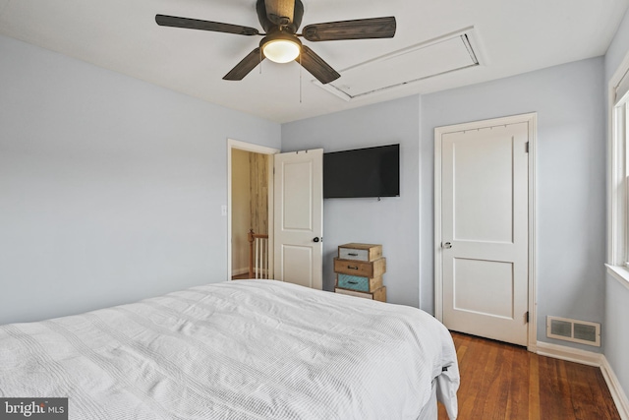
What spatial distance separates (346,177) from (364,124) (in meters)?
0.66

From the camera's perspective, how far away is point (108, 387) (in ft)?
3.28

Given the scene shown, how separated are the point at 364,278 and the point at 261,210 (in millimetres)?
3275

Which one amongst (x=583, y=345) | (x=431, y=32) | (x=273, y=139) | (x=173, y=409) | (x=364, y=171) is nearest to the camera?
(x=173, y=409)

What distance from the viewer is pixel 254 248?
5.79 m

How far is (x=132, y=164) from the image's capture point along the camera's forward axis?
2.76 meters

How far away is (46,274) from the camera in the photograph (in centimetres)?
226

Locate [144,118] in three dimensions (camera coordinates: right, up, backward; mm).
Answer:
(-1591, 858, -2861)

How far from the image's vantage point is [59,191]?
2.33m

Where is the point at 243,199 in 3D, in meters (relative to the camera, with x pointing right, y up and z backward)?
(-1.41, 0.21, -6.05)

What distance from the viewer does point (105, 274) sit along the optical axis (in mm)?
2576

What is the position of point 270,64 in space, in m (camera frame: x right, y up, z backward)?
(-0.36, 1.21, -2.54)

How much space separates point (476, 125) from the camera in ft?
9.67

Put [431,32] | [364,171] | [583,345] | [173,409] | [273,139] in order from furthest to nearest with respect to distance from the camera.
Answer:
1. [273,139]
2. [364,171]
3. [583,345]
4. [431,32]
5. [173,409]

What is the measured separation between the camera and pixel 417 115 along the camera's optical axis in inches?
129

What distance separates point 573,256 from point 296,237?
280 cm

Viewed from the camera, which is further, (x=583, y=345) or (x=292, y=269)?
(x=292, y=269)

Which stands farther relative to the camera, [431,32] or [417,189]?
[417,189]

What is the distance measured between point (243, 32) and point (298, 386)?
167 cm

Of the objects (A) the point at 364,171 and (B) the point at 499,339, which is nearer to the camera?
(B) the point at 499,339

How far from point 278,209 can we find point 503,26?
301 cm

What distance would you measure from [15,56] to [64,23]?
1.72 ft

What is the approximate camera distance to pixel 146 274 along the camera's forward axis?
2852mm
